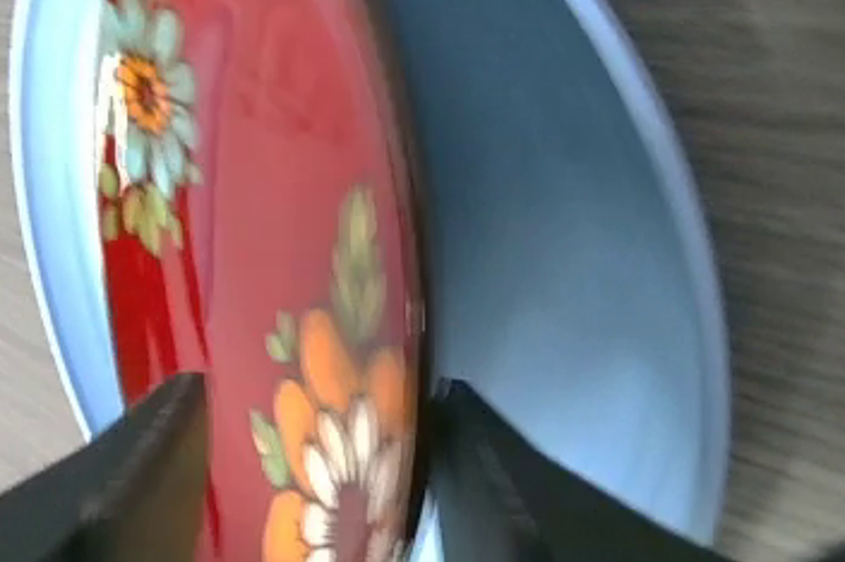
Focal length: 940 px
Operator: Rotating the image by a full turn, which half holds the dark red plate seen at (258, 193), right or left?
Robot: left
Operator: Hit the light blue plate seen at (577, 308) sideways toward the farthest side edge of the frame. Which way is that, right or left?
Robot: left
